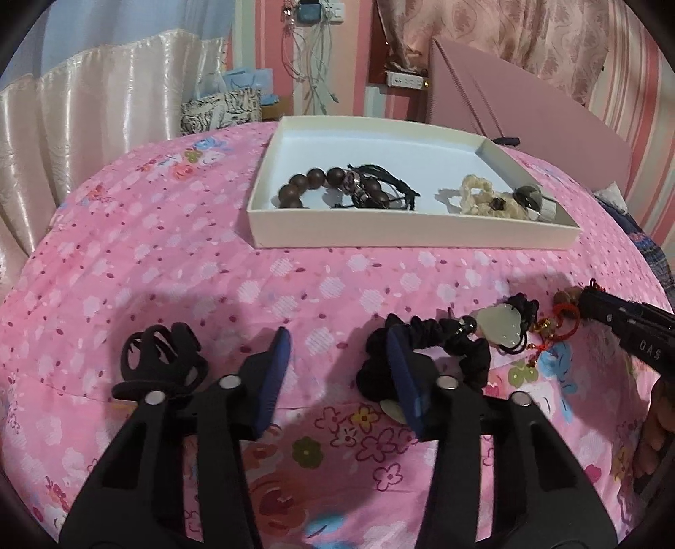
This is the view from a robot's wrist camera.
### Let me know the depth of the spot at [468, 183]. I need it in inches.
Approx. 8.4 in.

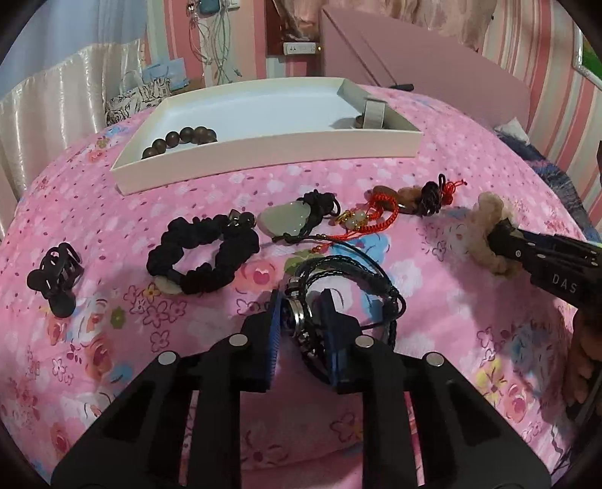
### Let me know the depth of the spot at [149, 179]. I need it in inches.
Approx. 7.0 in.

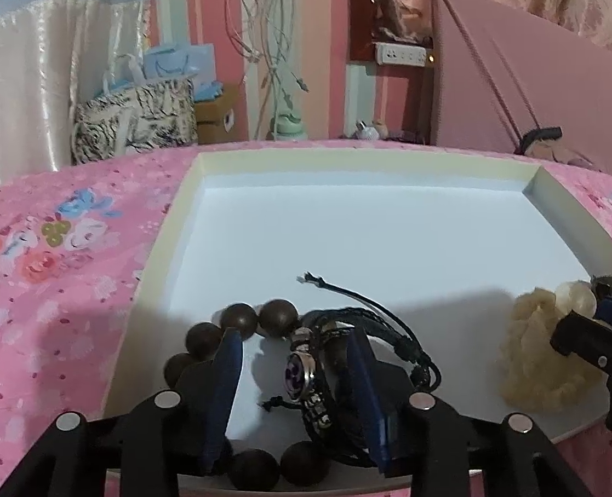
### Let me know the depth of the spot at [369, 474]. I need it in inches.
Approx. 4.4 in.

